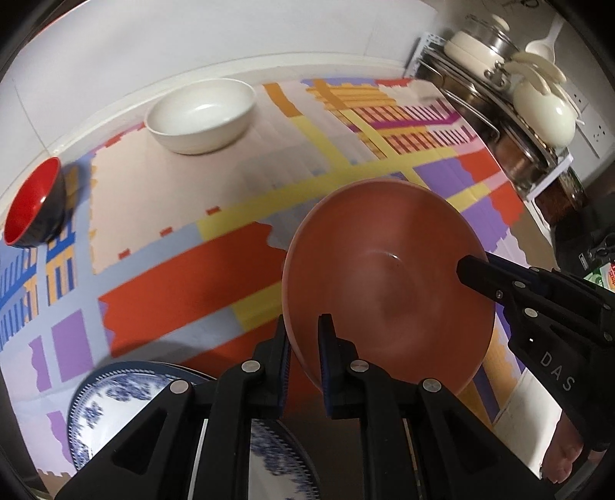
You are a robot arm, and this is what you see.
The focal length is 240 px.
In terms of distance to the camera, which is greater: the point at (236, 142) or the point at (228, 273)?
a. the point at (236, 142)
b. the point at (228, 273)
a. the point at (236, 142)
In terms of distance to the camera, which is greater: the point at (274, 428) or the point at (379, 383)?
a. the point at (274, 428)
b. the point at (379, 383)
a. the point at (274, 428)
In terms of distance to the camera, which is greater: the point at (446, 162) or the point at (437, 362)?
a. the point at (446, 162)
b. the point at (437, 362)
a. the point at (446, 162)
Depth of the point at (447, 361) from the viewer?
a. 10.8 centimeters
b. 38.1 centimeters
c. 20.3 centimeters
a. 10.8 centimeters
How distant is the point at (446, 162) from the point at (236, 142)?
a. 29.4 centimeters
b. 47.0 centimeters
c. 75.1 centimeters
a. 29.4 centimeters
